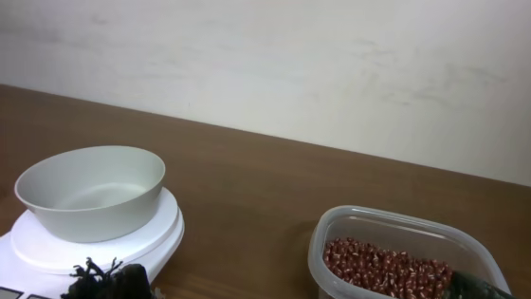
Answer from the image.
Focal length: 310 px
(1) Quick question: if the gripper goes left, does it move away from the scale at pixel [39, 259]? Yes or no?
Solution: No.
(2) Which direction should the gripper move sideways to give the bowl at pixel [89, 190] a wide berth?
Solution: Right.
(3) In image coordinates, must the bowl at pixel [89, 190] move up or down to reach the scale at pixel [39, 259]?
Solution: Down.
